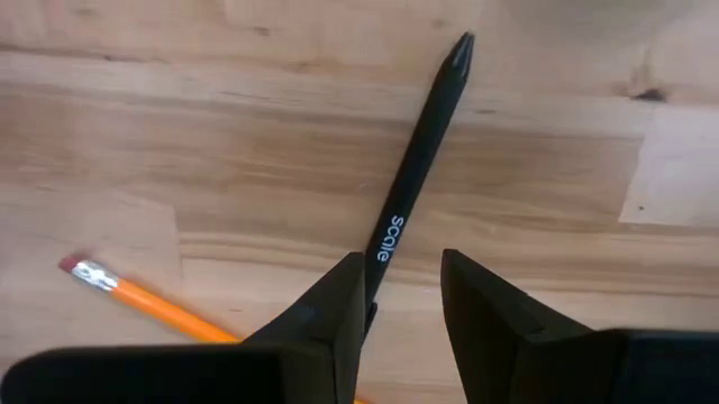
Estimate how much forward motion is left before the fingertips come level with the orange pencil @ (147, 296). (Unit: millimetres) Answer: Approximately 24 millimetres.
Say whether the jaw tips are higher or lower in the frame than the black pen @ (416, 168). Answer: In the frame, the jaw tips appear lower than the black pen @ (416, 168).
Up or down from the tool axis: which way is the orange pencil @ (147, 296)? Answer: It's down in the gripper's frame.
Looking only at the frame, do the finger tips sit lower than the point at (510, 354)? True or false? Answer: False.
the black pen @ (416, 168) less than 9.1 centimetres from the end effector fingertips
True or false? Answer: true
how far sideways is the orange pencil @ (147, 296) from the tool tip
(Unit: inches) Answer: I'd say 3.8 inches left.
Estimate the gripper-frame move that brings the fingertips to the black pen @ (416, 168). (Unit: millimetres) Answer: Move the gripper 8 millimetres right, 21 millimetres up and 30 millimetres forward.
